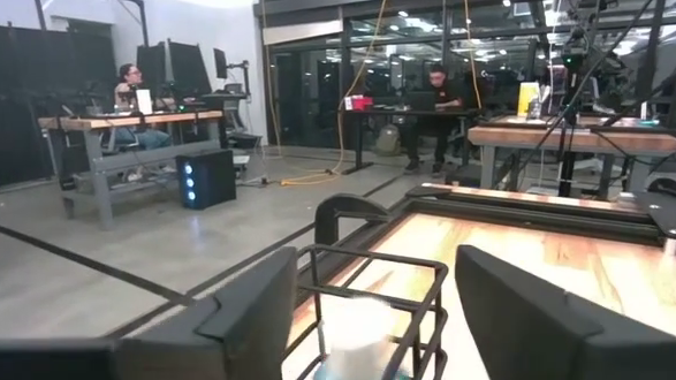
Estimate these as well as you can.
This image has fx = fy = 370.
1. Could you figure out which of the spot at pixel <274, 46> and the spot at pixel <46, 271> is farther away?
the spot at pixel <274, 46>
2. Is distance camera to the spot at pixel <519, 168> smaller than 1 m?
no
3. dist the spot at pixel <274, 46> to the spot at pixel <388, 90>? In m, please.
1.9 m
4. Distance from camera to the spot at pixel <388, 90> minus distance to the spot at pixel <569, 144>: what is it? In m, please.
3.1 m
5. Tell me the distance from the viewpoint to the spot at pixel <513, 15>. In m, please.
3.8 m
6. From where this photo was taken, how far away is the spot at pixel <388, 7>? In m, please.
4.4 m
